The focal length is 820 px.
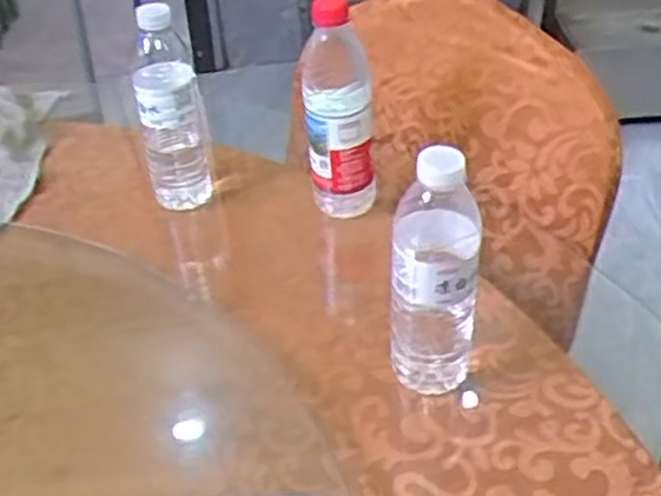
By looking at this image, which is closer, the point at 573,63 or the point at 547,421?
the point at 547,421

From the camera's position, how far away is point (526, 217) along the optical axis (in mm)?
840

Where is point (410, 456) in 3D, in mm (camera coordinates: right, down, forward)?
(60, 158, 637)

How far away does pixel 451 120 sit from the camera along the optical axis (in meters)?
0.87

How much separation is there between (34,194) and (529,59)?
546 mm

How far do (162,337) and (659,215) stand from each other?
4.911 feet

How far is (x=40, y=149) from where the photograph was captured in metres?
0.96

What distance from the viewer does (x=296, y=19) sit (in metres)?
2.53

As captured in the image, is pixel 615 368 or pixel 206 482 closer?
pixel 206 482

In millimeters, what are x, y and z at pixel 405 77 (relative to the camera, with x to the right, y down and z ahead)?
(81, -184, 878)

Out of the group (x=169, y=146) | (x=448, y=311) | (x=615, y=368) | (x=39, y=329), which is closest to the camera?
(x=448, y=311)

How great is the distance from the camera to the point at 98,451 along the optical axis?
63.7 centimetres

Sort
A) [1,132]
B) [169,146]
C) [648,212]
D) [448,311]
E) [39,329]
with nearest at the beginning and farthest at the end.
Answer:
1. [448,311]
2. [39,329]
3. [169,146]
4. [1,132]
5. [648,212]

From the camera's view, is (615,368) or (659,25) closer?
(615,368)

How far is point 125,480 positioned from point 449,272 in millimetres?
286

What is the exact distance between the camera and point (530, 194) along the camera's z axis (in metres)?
0.84

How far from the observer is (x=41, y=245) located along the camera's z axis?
2.702ft

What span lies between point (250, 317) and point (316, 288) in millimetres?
72

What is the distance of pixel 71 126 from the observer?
38.73 inches

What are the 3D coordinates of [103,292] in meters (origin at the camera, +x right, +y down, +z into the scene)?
(-0.211, 0.041, 0.756)

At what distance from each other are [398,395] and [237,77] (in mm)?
2071

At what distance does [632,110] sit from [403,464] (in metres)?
1.62

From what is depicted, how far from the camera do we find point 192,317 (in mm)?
732
